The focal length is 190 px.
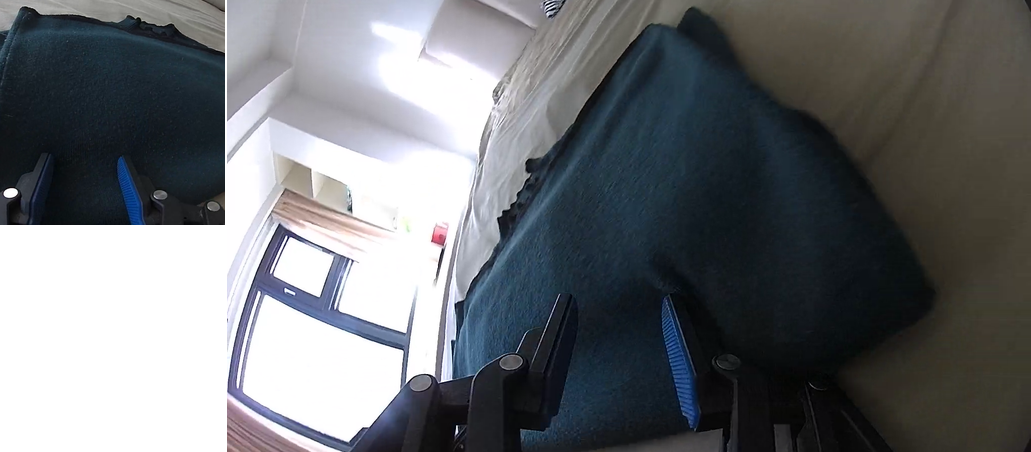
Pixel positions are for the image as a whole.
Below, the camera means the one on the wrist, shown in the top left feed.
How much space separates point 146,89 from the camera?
0.569 ft

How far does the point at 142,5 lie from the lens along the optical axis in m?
0.42

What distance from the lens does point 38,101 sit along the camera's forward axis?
132 mm

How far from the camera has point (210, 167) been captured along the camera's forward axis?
15.0 centimetres

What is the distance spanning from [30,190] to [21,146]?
4.4 cm

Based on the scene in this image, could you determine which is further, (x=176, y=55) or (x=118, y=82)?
(x=176, y=55)

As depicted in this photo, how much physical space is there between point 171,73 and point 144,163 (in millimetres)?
115

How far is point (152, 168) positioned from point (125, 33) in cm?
19.4

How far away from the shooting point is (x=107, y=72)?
17.0 cm

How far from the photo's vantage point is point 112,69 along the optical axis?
0.570ft

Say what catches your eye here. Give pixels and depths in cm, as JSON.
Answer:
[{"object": "teal sweater", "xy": [114, 88], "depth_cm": 16.1}]

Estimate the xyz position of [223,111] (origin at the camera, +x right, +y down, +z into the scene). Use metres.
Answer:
(0.137, -0.001, 0.200)

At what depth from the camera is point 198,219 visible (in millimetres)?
67

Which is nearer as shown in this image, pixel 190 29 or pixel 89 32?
pixel 89 32

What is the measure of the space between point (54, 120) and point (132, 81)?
82 mm

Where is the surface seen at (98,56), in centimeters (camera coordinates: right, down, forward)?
(-1.3, -5.5, 17.9)

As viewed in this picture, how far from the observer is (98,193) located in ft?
0.36

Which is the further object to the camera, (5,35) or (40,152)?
(5,35)
